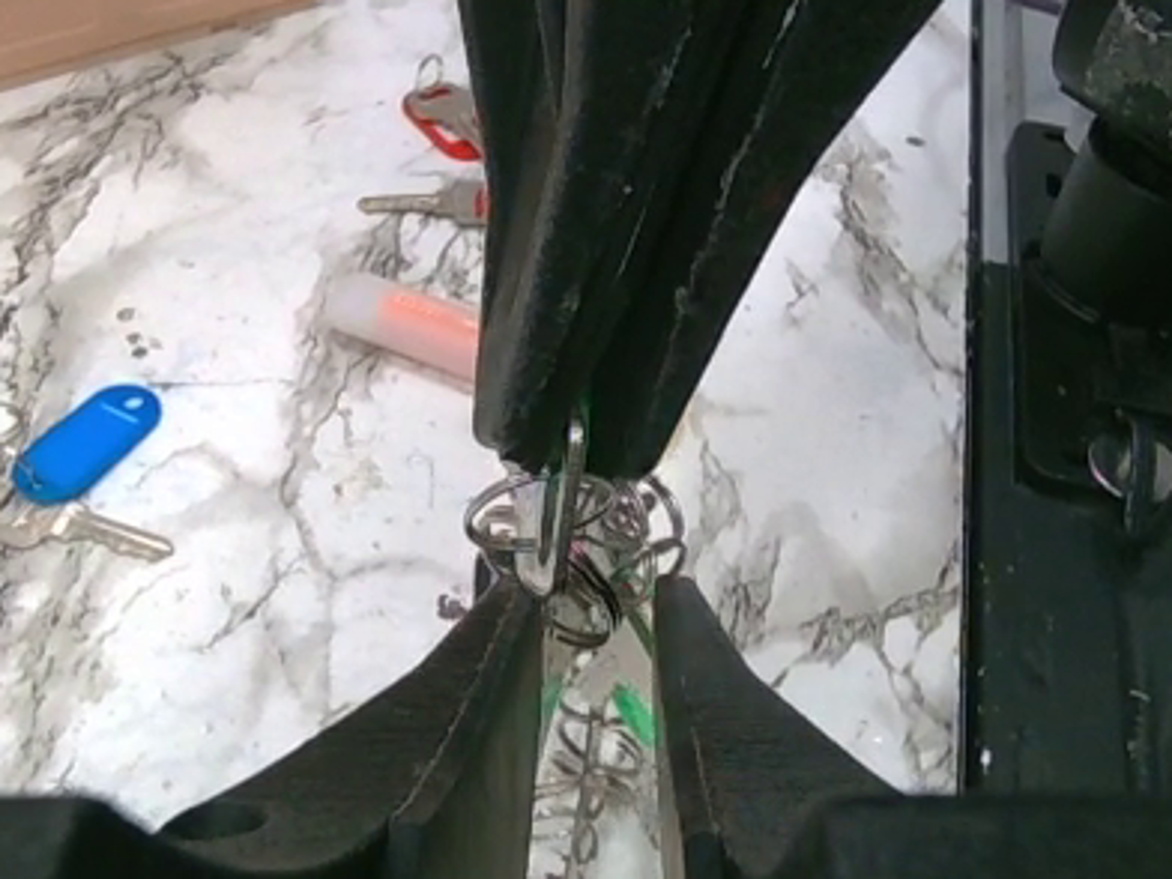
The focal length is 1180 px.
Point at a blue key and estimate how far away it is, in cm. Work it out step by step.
Pixel: (112, 423)
Edges: (24, 497), (145, 390)
Size in the image = sqrt((145 - 24)^2 + (497 - 390)^2) = 162 px
Actual size: about 4.7 cm
Depth = focal length * actual size / size in the image = 1180 * 4.7 / 162 = 34.2 cm
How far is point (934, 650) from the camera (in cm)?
32.6
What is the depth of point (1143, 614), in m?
0.340
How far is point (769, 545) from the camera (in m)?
0.343
